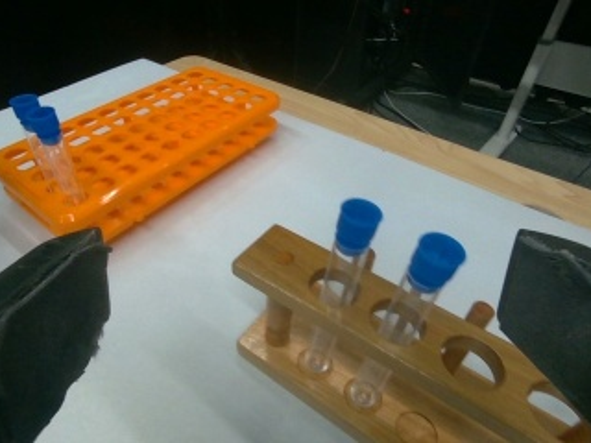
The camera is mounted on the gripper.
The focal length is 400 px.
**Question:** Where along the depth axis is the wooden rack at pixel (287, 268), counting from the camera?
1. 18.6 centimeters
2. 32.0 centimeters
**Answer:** 1

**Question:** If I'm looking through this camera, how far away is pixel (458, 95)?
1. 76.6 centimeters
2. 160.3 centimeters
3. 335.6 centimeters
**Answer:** 2

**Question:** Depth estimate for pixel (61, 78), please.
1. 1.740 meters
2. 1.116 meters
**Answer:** 2

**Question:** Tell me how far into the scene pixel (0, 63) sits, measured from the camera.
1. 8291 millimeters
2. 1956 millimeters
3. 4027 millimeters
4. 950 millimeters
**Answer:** 4

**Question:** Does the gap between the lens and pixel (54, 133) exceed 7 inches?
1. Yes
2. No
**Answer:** 1

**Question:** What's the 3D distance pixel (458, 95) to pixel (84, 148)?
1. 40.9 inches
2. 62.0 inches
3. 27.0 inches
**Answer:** 2

